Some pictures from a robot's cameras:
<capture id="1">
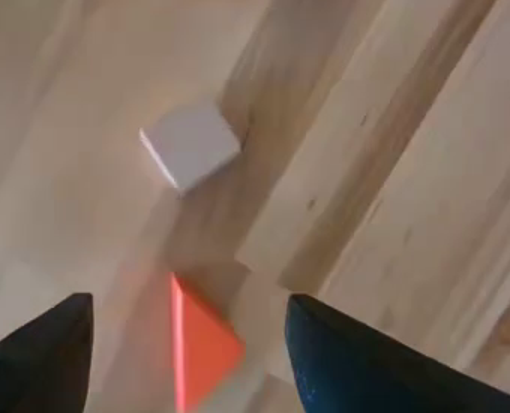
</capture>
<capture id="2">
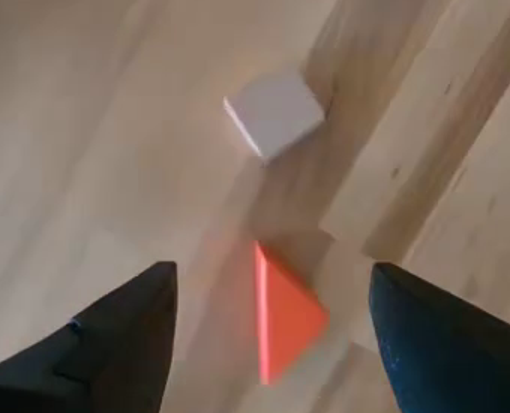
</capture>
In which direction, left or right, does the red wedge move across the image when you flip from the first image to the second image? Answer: right
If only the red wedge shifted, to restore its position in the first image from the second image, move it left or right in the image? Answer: left
